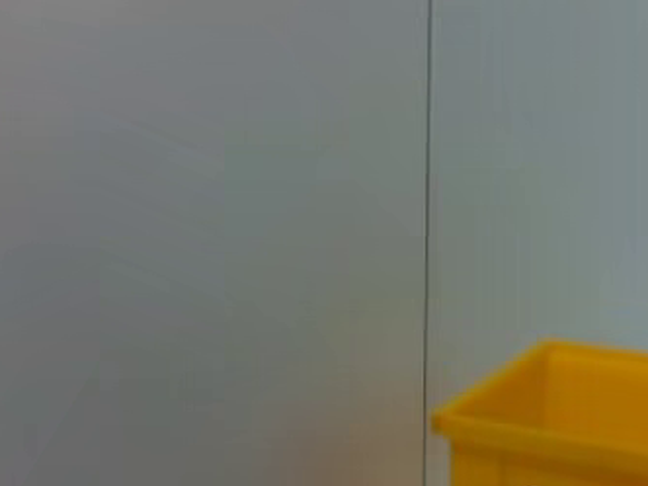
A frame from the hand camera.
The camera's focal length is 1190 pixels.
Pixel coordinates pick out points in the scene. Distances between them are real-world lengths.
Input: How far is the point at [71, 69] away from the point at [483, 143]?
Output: 285 mm.
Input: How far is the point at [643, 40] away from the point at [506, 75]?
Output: 169 mm.
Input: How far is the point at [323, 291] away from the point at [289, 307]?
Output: 25 mm.
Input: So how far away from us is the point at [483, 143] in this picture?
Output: 668 mm.
